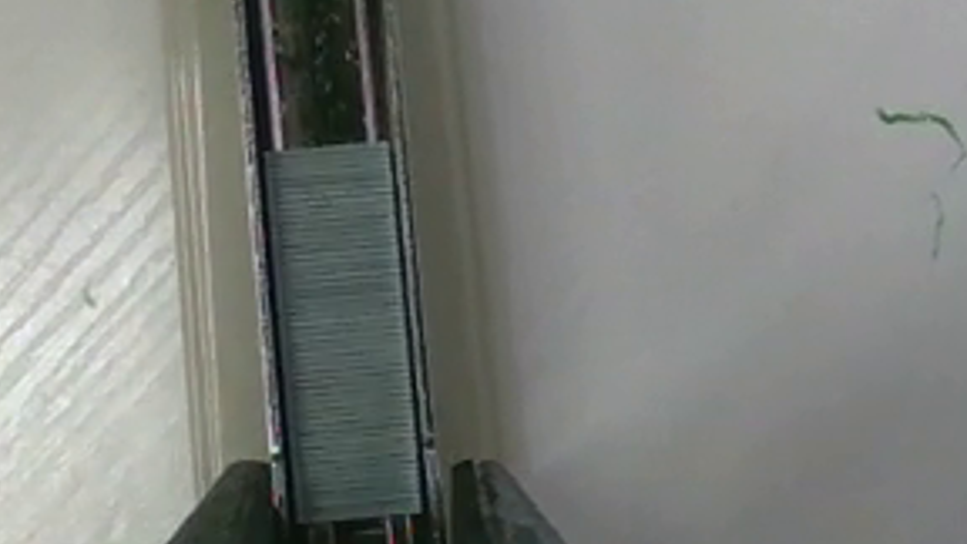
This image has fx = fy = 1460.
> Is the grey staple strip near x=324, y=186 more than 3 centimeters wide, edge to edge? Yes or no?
no
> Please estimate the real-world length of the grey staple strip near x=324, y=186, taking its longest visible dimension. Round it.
Looks like 3 centimeters.
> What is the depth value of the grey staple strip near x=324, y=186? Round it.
Maybe 14 centimeters.
